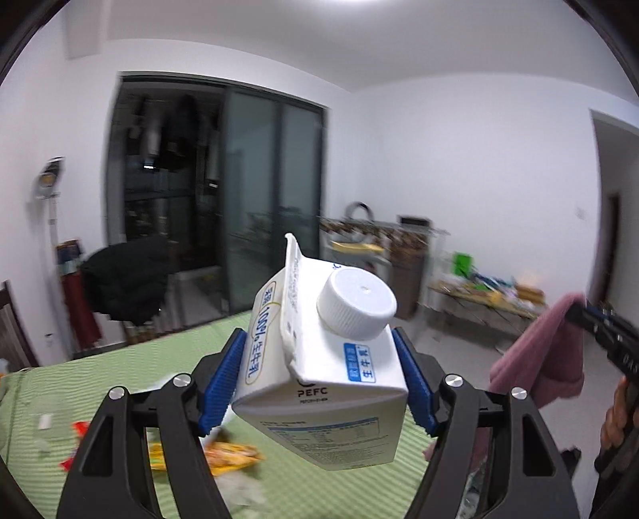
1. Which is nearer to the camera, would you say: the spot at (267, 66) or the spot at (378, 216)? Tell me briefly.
Looks like the spot at (267, 66).
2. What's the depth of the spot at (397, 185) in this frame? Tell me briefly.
2.53 metres, roughly.
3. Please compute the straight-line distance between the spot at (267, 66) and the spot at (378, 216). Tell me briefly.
The distance is about 2.13 metres.
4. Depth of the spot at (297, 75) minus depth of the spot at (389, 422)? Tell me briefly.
The spot at (297, 75) sits 2.00 metres further back.
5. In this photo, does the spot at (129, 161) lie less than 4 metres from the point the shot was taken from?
yes
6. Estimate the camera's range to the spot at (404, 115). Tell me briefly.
2.25 metres, roughly.
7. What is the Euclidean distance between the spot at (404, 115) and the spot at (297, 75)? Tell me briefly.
I'd say 1.28 metres.
